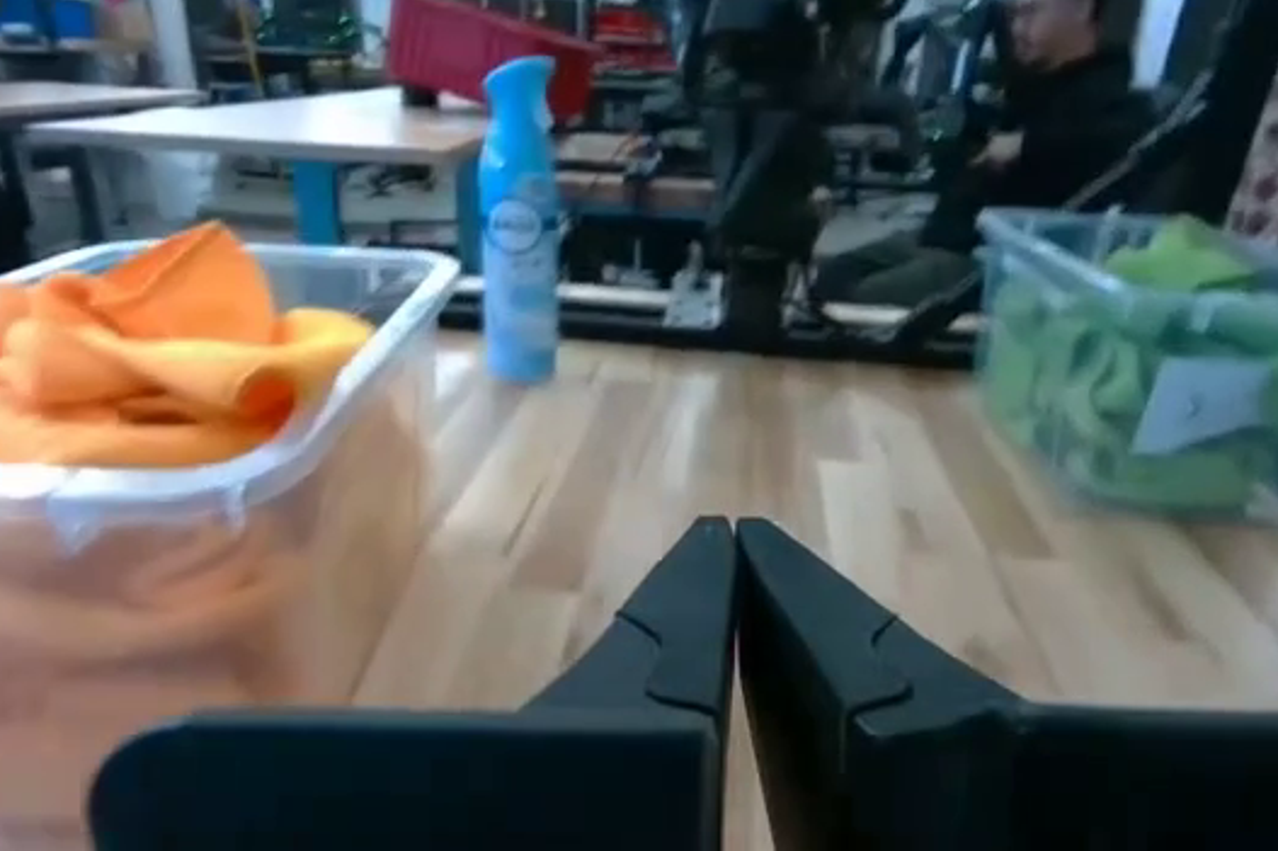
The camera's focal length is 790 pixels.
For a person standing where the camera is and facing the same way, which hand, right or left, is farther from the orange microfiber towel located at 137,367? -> right
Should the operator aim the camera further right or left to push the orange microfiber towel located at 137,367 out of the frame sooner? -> right
